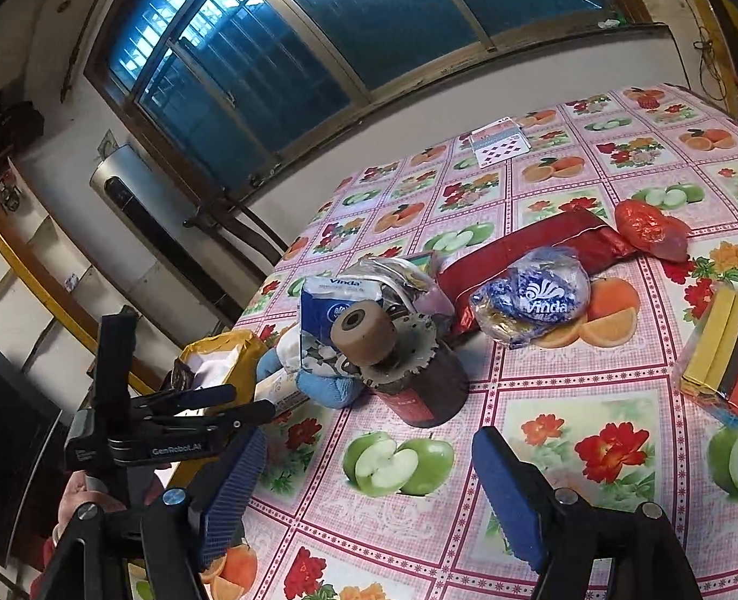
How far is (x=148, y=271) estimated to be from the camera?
189.1 cm

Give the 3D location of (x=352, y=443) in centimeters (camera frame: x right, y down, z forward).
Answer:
(-1.2, 10.6, 23.0)

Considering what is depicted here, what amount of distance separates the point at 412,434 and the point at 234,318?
6.592 ft

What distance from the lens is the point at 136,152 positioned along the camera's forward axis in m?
1.588

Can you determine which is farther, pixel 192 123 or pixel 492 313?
pixel 192 123

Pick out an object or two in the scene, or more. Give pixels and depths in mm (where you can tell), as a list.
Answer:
- Vinda tissue bag (533, 295): 191 mm
- tape roll (363, 328): 169 mm
- red can (419, 390): 182 mm
- striped pack (730, 346)
- long red packet (525, 244)

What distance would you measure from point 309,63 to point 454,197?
4.537 ft

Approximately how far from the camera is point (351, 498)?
191 millimetres

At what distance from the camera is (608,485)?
0.366 feet

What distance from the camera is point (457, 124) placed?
118.3 cm

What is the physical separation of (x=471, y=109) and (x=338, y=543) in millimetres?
1382

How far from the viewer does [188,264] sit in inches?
70.23

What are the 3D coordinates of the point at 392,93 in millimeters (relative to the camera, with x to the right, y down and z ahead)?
(105, -918, 1258)

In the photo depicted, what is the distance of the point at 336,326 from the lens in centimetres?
18.2

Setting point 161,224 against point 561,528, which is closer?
point 561,528

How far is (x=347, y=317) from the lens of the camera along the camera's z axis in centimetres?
18.3

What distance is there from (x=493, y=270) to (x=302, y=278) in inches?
13.26

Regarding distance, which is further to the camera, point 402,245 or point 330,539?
point 402,245
